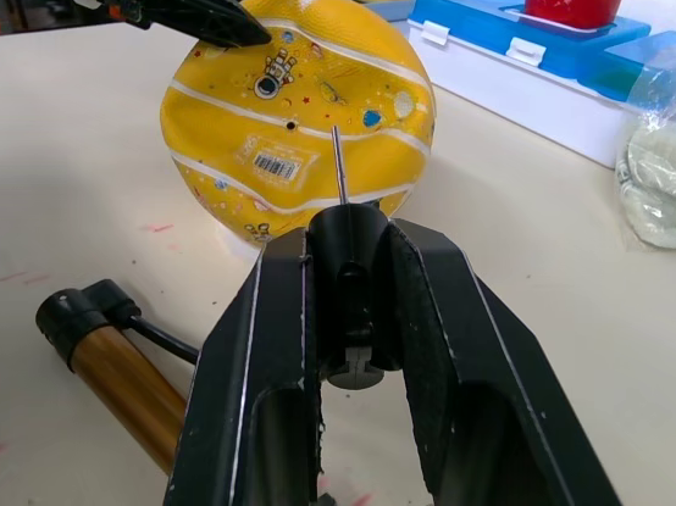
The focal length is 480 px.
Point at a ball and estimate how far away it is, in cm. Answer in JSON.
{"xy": [302, 116], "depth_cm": 30.1}
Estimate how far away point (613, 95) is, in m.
0.430
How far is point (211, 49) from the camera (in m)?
0.295
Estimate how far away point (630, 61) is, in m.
0.420
